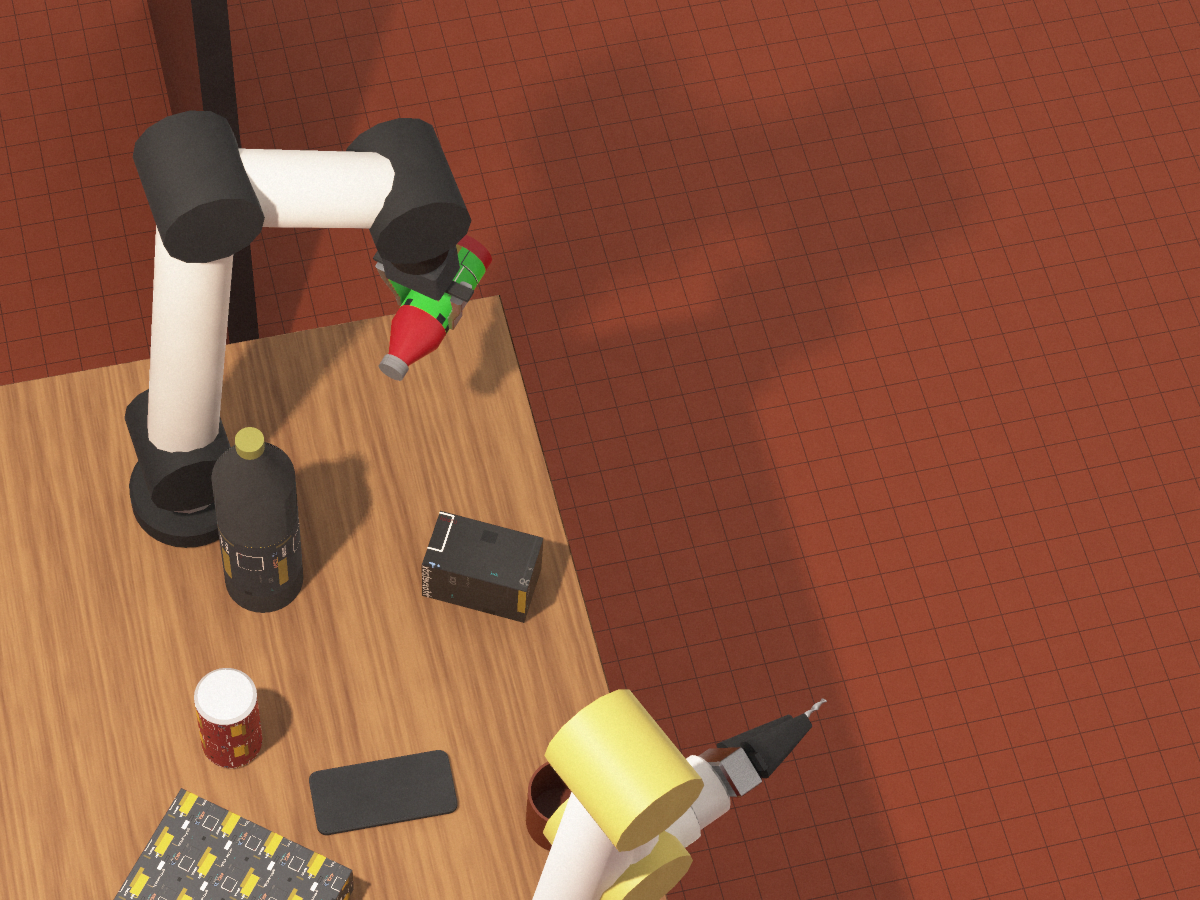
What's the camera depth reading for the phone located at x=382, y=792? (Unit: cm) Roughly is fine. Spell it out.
Three hundred eight centimetres
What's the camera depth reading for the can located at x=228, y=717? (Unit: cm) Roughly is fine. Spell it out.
Two hundred ninety-nine centimetres
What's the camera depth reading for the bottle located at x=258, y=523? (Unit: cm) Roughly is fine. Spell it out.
Three hundred one centimetres
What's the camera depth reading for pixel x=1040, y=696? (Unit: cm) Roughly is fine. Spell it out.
Four hundred sixteen centimetres
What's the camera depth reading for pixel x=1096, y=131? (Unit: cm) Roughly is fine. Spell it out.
Four hundred sixty-eight centimetres
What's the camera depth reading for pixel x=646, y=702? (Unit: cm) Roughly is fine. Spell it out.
Four hundred twelve centimetres
